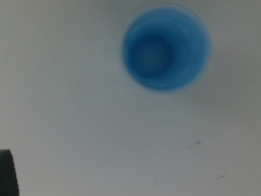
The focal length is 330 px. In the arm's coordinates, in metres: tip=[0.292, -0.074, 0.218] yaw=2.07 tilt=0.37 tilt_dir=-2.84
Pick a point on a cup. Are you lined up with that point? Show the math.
Cup: at (165, 48)
Spot straight below the gripper: (121, 112)
Gap right in the picture: about 0.045 m
Gap up in the picture: about 0.062 m
Picture right, in the arm's axes = (cos(yaw), sin(yaw)) = (cos(2.07), sin(2.07)) = (-0.479, 0.878)
Picture up, in the arm's axes = (-sin(yaw), cos(yaw)) = (-0.878, -0.479)
Move = gap right * picture right + gap up * picture up = 0.045 * (-0.479, 0.878) + 0.062 * (-0.878, -0.479) = (-0.076, 0.010) m
New position = tip + move = (0.292, -0.074) + (-0.076, 0.010) = (0.216, -0.064) m
Distance to move = sqrt((-0.076)^2 + 0.010^2) = 0.077 m
Lined up (within 0.02 m)? 0.077 >= 0.02, so no
